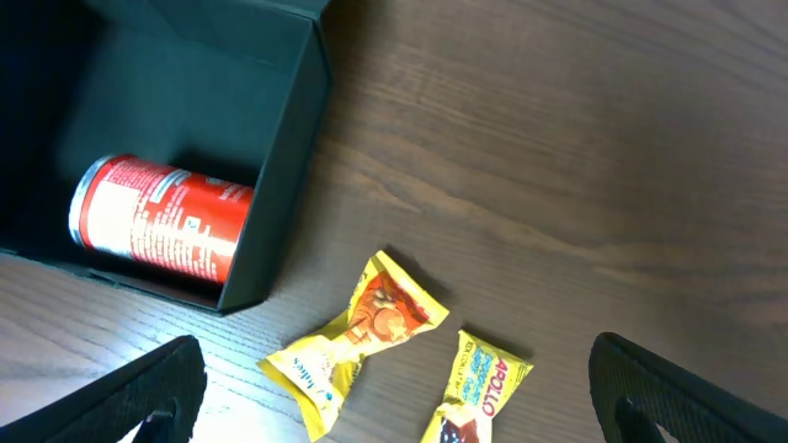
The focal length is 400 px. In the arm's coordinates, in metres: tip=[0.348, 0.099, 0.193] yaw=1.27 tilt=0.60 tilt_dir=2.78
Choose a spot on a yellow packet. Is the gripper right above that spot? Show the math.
Yellow packet: pixel (392, 311)
Spot straight below the gripper: (380, 317)
Gap right in the image ≈ 0.007 m
Gap up in the image ≈ 0.003 m
Image right, in the arm's axes = (cos(yaw), sin(yaw)) = (cos(1.27), sin(1.27)) = (0.296, 0.955)
Image up, in the arm's axes = (-sin(yaw), cos(yaw)) = (-0.955, 0.296)
Move = gap right × image right + gap up × image up = 0.007 × (0.296, 0.955) + 0.003 × (-0.955, 0.296) = (-0.001, 0.008) m
Target = tip + move = (0.348, 0.099) + (-0.001, 0.008) = (0.347, 0.107) m
Distance to move = √((-0.001)² + 0.008²) = 0.008 m
Lined up (within 0.02 m)? 0.008 < 0.02, so yes
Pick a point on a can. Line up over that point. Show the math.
Can: pixel (156, 214)
Spot straight below the gripper: (380, 317)
Gap right in the image ≈ -0.130 m
Gap up in the image ≈ 0.060 m
Image right, in the arm's axes = (cos(yaw), sin(yaw)) = (cos(1.27), sin(1.27)) = (0.296, 0.955)
Image up, in the arm's axes = (-sin(yaw), cos(yaw)) = (-0.955, 0.296)
Move = gap right × image right + gap up × image up = -0.130 × (0.296, 0.955) + 0.060 × (-0.955, 0.296) = (-0.096, -0.106) m
Target = tip + move = (0.348, 0.099) + (-0.096, -0.106) = (0.252, -0.007) m
Distance to move = √((-0.096)² + (-0.106)²) = 0.143 m
Lined up before the move (within 0.02 m)? 0.143 ≥ 0.02, so no
